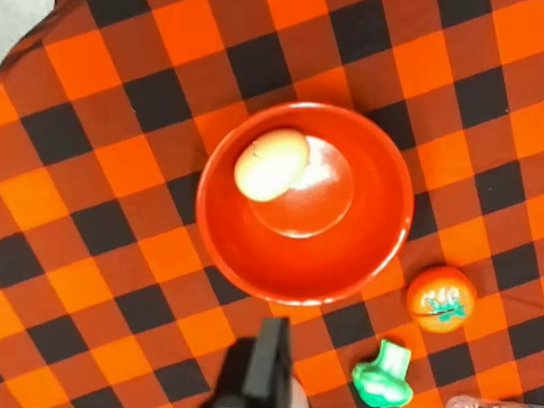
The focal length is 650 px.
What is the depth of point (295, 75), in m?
0.504
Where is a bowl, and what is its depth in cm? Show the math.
Location: (307, 259)
Edge pixels: (222, 274), (384, 132)
Size in the image = sqrt((384 - 222)^2 + (274 - 132)^2) = 215 px
Real size: about 16.6 cm
Depth = focal length * real size / size in the image = 650 * 16.6 / 215 = 50.2 cm
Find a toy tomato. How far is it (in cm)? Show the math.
Location: (440, 299)
Edge pixels: (409, 312), (473, 287)
Size in the image = sqrt((473 - 409)^2 + (312 - 287)^2) = 69 px
Real size: about 5.9 cm
Depth = focal length * real size / size in the image = 650 * 5.9 / 69 = 55.6 cm
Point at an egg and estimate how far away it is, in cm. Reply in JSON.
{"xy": [272, 165], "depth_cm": 49.1}
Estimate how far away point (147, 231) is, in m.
0.545
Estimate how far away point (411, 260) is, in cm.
57.8
